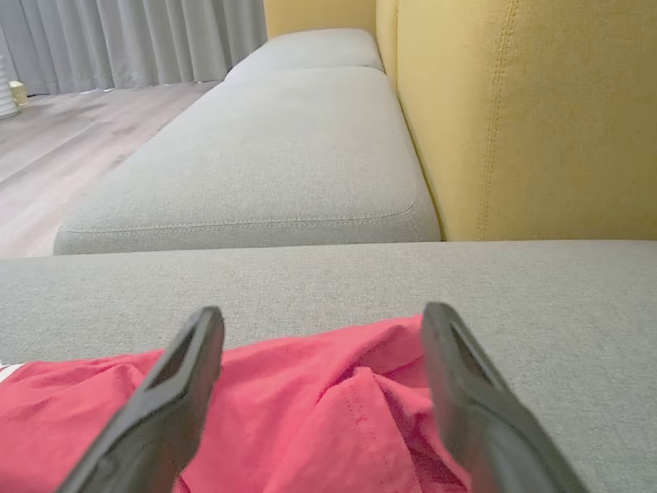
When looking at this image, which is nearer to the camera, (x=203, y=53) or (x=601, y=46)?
(x=601, y=46)

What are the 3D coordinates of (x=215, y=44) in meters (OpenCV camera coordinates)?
(-0.835, -1.487, 3.705)

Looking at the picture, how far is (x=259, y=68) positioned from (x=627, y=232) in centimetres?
143.0

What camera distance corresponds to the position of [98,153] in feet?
7.562

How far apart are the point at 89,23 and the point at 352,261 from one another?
4.036 meters

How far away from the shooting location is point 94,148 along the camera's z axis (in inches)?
93.49

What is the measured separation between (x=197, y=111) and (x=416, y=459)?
3.509 feet

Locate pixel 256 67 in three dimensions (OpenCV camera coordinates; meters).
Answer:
(-0.260, -0.641, 1.806)

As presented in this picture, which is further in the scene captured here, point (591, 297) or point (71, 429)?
point (591, 297)

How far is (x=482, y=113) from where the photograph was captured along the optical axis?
569mm

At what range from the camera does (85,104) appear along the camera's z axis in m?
3.390

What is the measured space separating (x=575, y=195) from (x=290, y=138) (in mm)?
474

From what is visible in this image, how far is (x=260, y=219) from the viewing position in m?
0.669

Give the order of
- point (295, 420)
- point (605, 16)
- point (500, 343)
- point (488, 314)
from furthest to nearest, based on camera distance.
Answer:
1. point (605, 16)
2. point (488, 314)
3. point (500, 343)
4. point (295, 420)

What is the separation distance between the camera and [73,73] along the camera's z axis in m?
3.855

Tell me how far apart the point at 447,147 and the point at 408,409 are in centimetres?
53.3

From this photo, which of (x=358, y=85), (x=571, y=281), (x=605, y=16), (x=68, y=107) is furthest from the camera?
(x=68, y=107)

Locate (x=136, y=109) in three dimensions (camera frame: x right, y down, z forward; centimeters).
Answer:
(-121.2, -86.3, 313.0)

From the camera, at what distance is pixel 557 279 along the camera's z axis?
1.378ft

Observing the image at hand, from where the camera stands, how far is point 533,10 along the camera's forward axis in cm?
50.2

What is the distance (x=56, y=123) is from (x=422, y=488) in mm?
3291

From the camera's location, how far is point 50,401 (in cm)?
23.7
